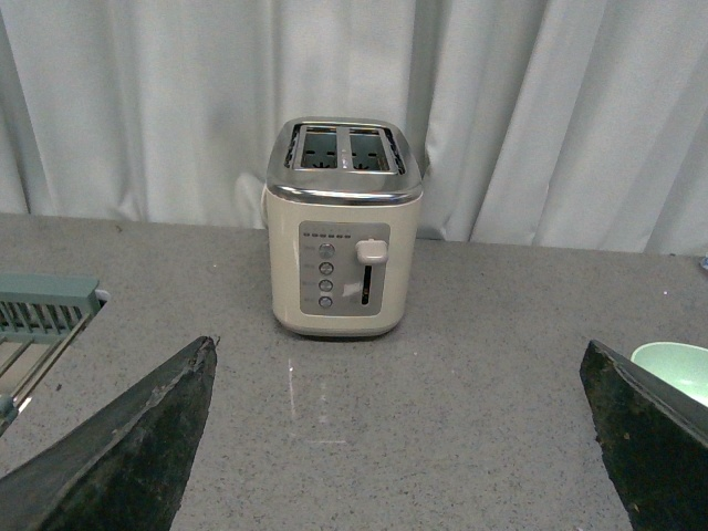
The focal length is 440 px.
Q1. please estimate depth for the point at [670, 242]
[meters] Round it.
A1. 0.71

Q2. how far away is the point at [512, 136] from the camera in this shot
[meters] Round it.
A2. 0.59

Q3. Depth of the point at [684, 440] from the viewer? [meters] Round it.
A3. 0.07

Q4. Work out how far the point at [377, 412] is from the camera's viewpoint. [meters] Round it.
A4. 0.42

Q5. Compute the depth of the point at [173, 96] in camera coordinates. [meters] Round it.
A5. 0.60

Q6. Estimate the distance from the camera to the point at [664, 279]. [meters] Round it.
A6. 0.65

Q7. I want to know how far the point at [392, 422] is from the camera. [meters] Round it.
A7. 0.41

